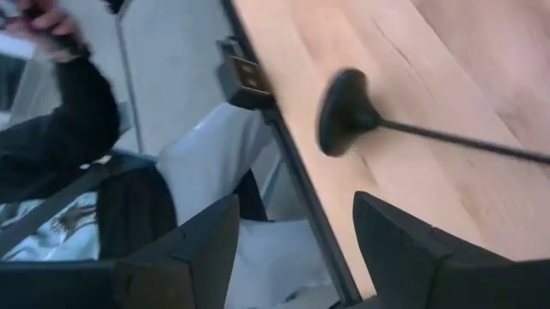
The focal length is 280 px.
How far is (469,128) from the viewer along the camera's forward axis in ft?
0.613

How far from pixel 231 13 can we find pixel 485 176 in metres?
0.328

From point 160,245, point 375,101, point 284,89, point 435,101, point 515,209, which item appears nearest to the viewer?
point 160,245

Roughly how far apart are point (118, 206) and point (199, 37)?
1467 mm

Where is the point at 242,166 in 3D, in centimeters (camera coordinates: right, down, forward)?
(-6.7, 2.1, 62.5)

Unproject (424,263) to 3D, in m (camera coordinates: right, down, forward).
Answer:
(0.036, 0.025, 0.065)

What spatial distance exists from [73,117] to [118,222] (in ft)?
0.759

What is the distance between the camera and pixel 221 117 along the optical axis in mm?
635

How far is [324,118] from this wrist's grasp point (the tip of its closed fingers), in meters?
0.109

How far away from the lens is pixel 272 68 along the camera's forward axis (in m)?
0.308

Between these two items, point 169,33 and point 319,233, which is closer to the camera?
point 319,233

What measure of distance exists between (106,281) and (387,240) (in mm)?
72

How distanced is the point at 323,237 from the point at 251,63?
19.3 centimetres

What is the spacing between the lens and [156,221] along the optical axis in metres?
0.579

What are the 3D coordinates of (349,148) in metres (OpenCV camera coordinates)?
(0.067, -0.007, 0.245)

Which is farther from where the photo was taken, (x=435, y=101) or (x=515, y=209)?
(x=435, y=101)

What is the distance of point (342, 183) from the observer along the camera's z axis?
249 millimetres

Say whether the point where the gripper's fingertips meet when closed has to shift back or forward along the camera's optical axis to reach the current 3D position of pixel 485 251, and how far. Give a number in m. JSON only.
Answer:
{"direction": "back", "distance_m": 0.046}

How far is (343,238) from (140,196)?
0.493 meters

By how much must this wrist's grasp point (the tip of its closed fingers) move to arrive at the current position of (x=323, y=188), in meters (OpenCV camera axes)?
(0.037, 0.011, 0.152)

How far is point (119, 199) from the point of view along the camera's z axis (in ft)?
1.881

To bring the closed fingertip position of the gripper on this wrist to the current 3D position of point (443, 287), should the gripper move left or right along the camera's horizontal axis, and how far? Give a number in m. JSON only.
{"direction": "right", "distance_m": 0.026}

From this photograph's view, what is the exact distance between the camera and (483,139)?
182 millimetres

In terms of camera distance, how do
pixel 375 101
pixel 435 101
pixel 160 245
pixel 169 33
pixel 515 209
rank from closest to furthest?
pixel 160 245 < pixel 515 209 < pixel 435 101 < pixel 375 101 < pixel 169 33

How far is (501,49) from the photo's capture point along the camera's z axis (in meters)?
0.177

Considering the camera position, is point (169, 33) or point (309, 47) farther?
point (169, 33)

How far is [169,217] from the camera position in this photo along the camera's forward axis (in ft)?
1.975
